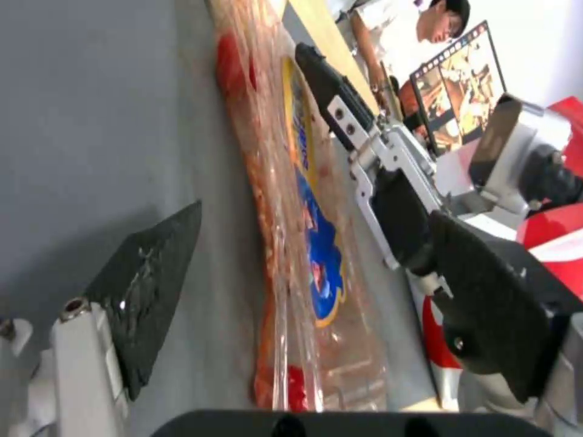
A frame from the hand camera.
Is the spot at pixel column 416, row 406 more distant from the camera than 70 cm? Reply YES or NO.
NO.
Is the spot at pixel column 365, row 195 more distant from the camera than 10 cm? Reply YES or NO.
YES.
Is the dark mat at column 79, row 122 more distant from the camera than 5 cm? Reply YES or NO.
YES.
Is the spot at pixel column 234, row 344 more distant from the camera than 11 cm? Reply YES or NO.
YES.
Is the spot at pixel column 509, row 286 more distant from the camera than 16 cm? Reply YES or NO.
NO.
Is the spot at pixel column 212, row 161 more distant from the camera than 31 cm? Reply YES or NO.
NO.
